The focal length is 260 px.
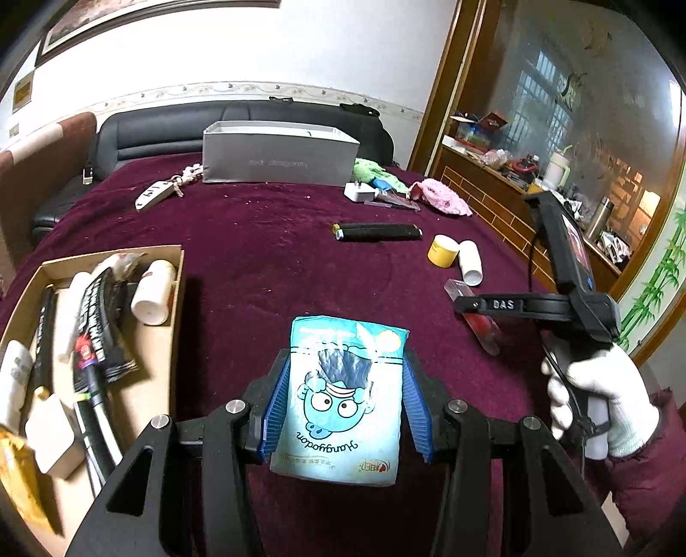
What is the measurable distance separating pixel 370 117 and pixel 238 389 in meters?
1.672

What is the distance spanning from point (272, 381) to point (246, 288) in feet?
0.571

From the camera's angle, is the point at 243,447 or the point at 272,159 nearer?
the point at 243,447

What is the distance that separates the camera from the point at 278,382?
9.2 cm

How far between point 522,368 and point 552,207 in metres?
0.186

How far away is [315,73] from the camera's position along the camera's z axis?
1.205m

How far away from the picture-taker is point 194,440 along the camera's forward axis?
64mm

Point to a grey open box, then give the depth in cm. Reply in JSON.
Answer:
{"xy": [279, 152], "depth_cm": 40.6}

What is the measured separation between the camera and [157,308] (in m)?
0.171

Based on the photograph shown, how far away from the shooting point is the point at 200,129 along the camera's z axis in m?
1.035

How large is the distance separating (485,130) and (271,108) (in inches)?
45.15

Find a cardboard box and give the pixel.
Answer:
(178, 274)

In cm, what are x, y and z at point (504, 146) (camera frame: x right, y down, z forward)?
(84.7, -75.6, 104.1)

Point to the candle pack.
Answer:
(479, 321)

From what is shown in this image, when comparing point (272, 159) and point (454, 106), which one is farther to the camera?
point (454, 106)

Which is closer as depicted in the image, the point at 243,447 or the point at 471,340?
the point at 243,447

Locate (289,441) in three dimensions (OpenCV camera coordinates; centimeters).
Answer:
(-2.1, 6.0, 9.0)

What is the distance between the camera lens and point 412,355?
111 millimetres

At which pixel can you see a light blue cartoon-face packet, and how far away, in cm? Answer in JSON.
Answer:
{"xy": [343, 406], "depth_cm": 9.7}

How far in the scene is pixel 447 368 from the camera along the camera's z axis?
0.227m

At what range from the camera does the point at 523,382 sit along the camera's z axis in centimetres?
22.8
